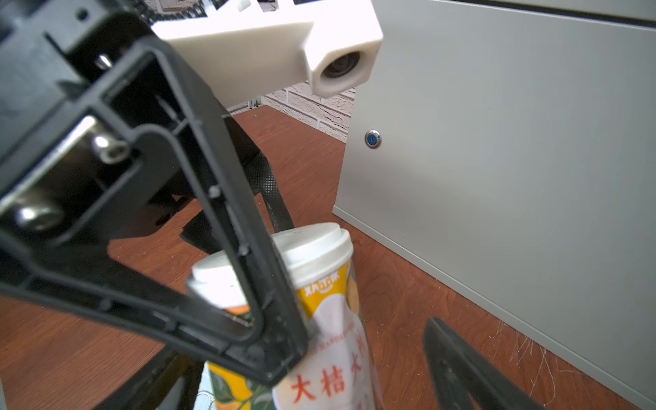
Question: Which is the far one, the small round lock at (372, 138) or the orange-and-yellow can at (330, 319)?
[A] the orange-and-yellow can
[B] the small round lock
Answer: B

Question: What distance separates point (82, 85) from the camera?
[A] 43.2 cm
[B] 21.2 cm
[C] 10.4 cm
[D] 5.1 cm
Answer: D

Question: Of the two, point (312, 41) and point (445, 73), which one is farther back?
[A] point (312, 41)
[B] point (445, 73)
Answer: B

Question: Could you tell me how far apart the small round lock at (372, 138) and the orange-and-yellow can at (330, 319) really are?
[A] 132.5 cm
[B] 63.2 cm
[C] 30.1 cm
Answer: C

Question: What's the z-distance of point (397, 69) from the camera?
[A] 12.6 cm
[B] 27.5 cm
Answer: B

